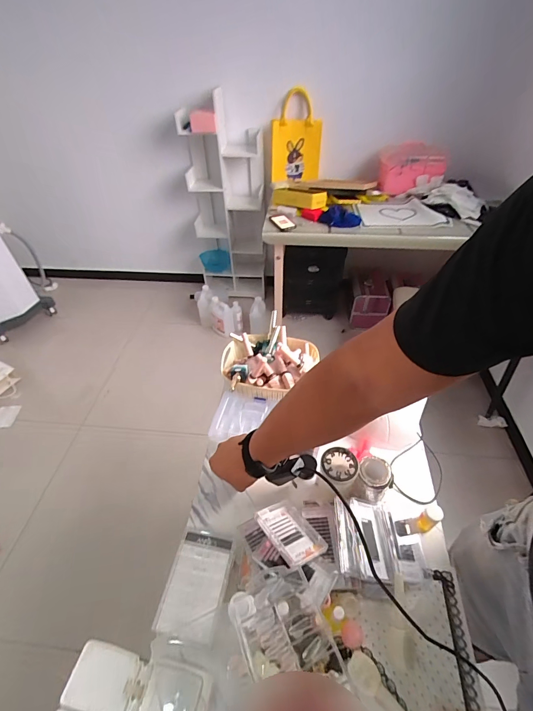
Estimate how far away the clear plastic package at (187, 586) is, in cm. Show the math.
Edges: (213, 537), (179, 639)
True size ~ 16.2 cm
Size in pixels = sqrt((213 - 179)**2 + (639 - 537)**2) = 108 px
Focal length ~ 330 px
Distance = focal length * true size / size in pixels = 330 * 16.2 / 108 = 49.5 cm
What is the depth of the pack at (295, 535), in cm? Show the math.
Edges: (270, 506), (311, 561)
True size ~ 10.9 cm
Size in pixels = sqrt((311 - 270)**2 + (561 - 506)**2) = 69 px
Distance = focal length * true size / size in pixels = 330 * 10.9 / 69 = 52.1 cm
